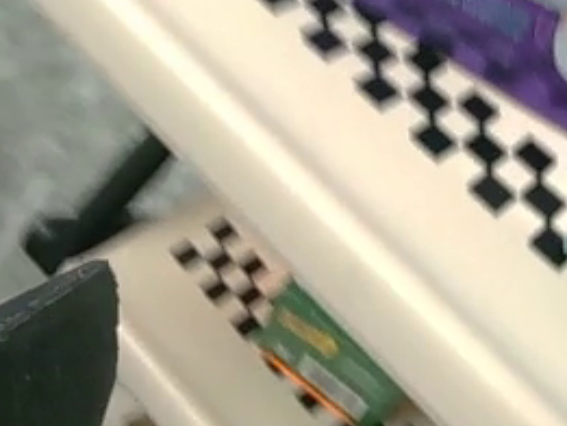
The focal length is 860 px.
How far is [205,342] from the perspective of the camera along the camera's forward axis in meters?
0.43

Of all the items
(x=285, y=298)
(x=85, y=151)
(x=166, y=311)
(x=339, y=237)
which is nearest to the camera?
(x=339, y=237)

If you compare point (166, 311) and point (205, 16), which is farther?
point (166, 311)

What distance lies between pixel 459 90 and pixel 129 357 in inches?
8.94

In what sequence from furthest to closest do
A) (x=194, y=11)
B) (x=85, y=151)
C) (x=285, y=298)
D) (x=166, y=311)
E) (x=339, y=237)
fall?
(x=85, y=151) > (x=166, y=311) > (x=285, y=298) > (x=194, y=11) > (x=339, y=237)

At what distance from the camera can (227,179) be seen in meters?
0.25

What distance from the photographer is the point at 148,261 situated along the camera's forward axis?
452 mm

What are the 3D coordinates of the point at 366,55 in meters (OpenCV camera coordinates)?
(0.027, -0.051, 0.276)

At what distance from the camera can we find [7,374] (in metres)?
0.11

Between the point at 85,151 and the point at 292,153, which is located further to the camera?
the point at 85,151

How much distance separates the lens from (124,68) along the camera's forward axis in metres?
0.27

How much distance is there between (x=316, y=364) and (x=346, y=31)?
18.2 centimetres

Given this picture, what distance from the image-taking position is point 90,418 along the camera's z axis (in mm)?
140

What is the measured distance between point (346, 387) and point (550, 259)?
180mm

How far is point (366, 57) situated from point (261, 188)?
0.202 feet

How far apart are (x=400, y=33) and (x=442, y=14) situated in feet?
0.06

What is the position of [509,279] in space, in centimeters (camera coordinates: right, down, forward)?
(6.4, 1.9, 23.7)

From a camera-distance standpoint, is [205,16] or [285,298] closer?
[205,16]

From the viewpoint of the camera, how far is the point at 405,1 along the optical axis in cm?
27.4

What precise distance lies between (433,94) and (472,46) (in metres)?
0.02

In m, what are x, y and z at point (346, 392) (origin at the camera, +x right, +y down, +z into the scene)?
(0.030, 0.084, 0.405)

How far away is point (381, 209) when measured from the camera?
24.2 cm

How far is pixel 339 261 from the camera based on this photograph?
23.6cm
